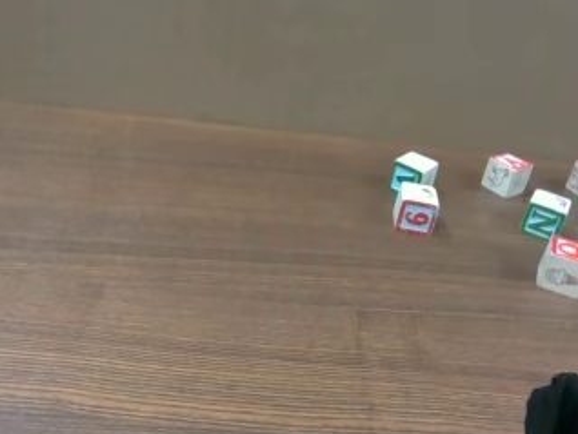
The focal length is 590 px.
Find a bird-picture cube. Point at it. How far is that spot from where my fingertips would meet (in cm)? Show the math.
Where the fingertips would meet: pixel (257, 406), depth ~ 9.5 cm
Bird-picture cube: pixel (415, 207), depth ~ 46.9 cm
Ahead = object depth - fingertip depth = 46.9 - 9.5 = 37.4 cm
Right of the fingertips ~ 12.1 cm
Down from the fingertips ~ -2.6 cm
Total distance = sqrt(ahead**2 + right**2 + down**2) = sqrt(37.4**2 + 12.1**2 + (-2.6)**2) = 39.4 cm
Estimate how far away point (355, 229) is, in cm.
46.7
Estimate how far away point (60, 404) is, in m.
0.295
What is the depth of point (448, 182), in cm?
55.9
